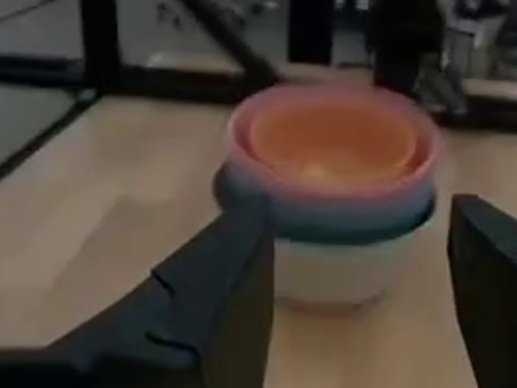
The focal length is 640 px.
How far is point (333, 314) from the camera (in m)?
0.438
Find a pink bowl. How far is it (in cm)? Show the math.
Pixel: (292, 95)
Edge pixels: (228, 143), (439, 143)
Apparent size = 439 - 228 = 211 px
Physical size ≈ 14.9 cm
Distance = focal length × physical size / apparent size = 640 × 14.9 / 211 = 45.2 cm
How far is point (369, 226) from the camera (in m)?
0.403
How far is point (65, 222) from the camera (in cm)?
52.1
